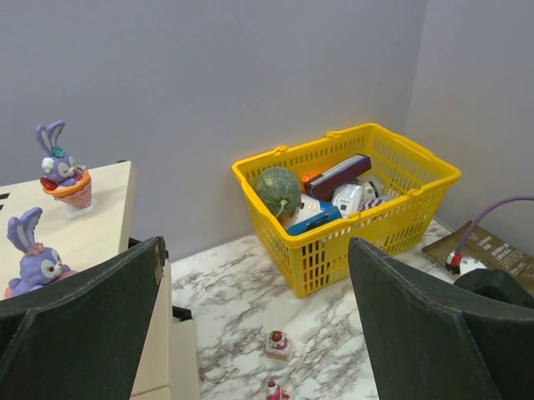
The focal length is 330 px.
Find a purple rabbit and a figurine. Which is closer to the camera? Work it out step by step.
Purple rabbit: pixel (60, 167), depth ~ 35.4 cm
Figurine: pixel (279, 343), depth ~ 64.1 cm
Depths: 35.4 < 64.1
Closer to the camera: purple rabbit
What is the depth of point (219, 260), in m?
0.891
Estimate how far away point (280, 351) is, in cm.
65.2
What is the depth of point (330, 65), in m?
0.793
